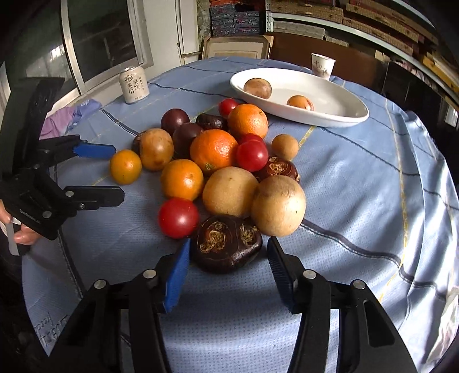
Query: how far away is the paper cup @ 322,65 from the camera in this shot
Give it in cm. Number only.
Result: 34.3
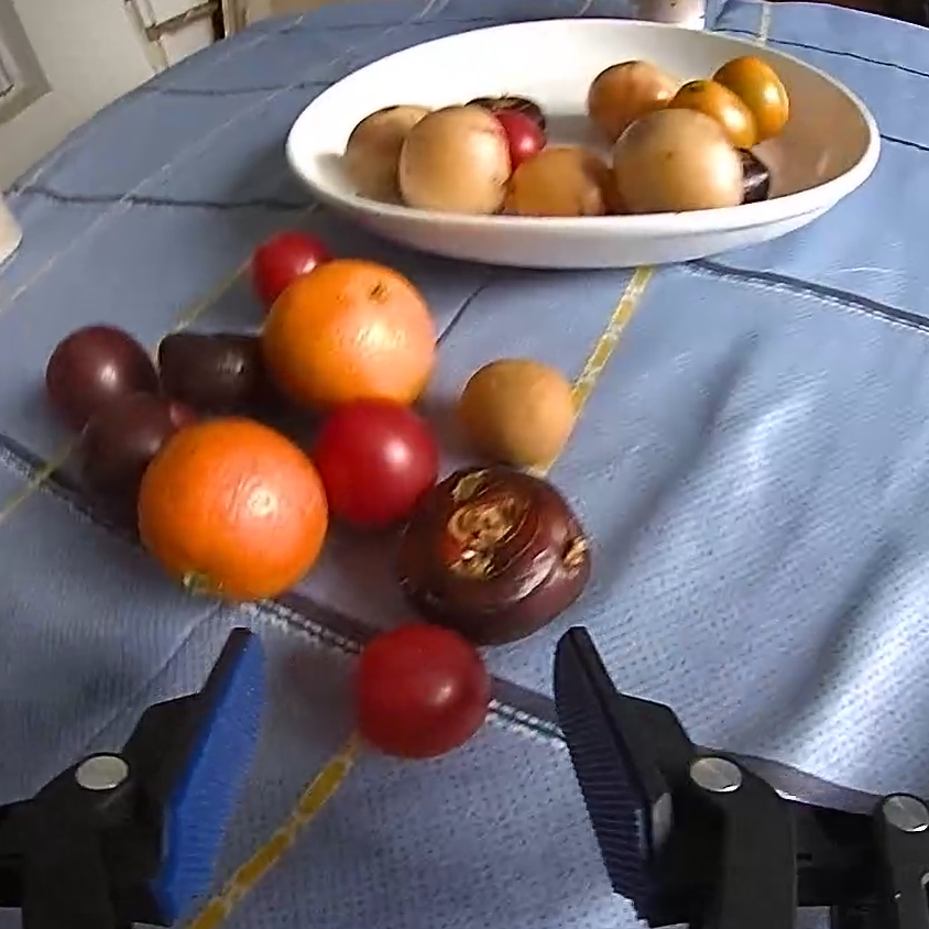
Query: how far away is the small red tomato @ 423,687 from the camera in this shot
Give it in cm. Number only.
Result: 12.4
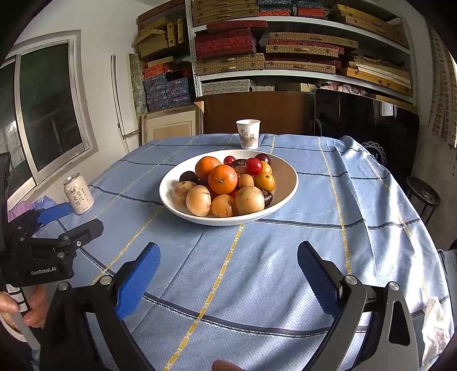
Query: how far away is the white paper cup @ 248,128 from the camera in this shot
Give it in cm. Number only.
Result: 48.6
